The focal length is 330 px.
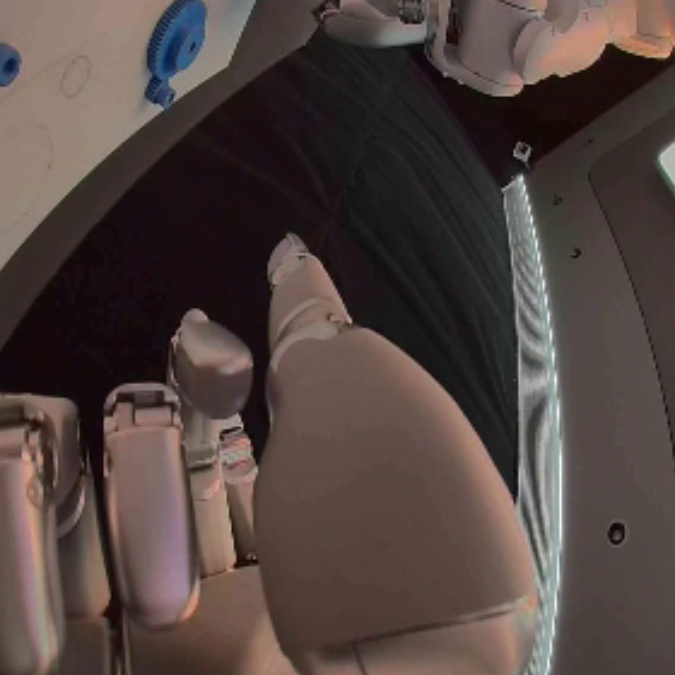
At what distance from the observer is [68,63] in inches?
4.61

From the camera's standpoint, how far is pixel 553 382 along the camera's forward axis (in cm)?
150.6

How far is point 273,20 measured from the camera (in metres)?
0.395

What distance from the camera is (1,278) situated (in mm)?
158

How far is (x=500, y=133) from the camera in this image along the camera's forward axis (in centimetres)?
264.3

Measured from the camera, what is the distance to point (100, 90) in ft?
0.521

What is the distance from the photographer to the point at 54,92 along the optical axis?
119 millimetres

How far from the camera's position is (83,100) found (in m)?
0.148

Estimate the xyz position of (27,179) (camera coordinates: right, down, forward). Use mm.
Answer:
(-187, -86, 134)

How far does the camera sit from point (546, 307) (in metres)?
1.794
